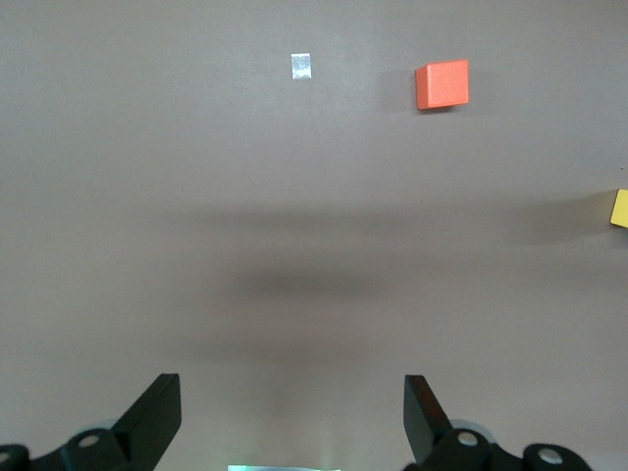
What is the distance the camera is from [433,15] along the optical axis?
0.47m

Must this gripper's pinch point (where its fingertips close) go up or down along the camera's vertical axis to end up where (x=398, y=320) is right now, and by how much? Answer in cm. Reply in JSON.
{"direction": "down", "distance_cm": 6.1}

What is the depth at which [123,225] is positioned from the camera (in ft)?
1.75

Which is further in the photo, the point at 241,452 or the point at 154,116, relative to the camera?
the point at 241,452

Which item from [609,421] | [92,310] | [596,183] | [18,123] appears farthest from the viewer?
[609,421]

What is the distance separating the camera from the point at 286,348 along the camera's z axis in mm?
593

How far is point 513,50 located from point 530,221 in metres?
0.23

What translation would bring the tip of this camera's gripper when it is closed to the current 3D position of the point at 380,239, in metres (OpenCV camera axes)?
(0.101, -0.062, 0.383)

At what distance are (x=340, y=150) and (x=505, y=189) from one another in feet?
0.78

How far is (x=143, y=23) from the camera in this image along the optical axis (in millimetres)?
464

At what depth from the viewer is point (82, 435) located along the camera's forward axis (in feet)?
0.34

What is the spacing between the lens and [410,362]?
60.4cm

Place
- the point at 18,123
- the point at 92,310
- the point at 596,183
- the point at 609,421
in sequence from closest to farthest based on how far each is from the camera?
1. the point at 18,123
2. the point at 596,183
3. the point at 92,310
4. the point at 609,421

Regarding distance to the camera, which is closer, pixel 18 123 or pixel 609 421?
pixel 18 123

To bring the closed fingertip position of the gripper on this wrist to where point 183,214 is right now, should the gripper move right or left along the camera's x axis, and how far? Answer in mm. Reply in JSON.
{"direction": "left", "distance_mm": 176}

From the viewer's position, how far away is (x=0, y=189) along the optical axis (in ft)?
1.69

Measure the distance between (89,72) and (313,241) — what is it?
362mm

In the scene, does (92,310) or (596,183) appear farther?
(92,310)

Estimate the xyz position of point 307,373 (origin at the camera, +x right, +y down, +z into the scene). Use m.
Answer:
(-0.015, 0.213, 0.606)

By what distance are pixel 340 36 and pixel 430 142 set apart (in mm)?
179

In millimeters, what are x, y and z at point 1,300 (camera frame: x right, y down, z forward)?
(-469, 91, 560)

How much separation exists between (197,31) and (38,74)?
0.688 feet

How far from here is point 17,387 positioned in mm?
602

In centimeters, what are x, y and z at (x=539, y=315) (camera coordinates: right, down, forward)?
(34.5, 11.8, 58.6)

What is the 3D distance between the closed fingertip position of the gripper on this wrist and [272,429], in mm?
541

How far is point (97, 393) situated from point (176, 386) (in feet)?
1.90

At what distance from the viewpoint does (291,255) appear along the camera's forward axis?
1.807ft
